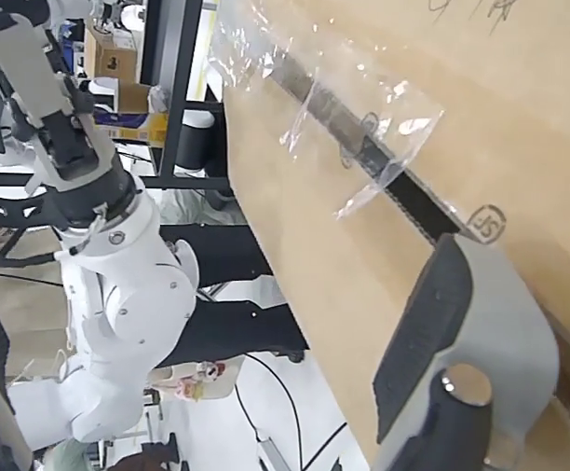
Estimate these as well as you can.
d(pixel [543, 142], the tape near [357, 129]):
6.6 centimeters
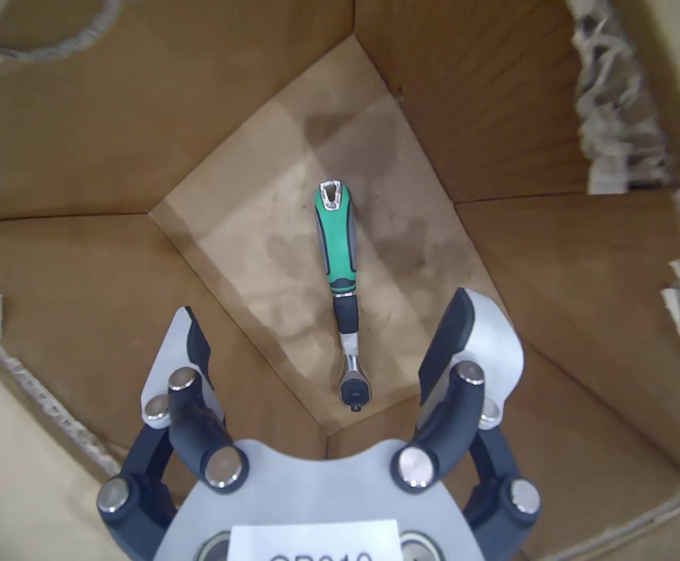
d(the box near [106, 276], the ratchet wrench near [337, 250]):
15.7 centimeters
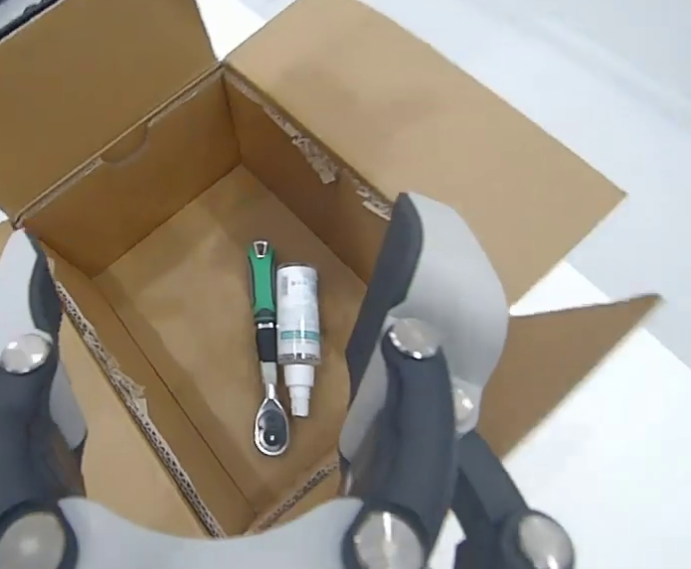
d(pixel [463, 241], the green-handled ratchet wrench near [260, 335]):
37.1 centimeters
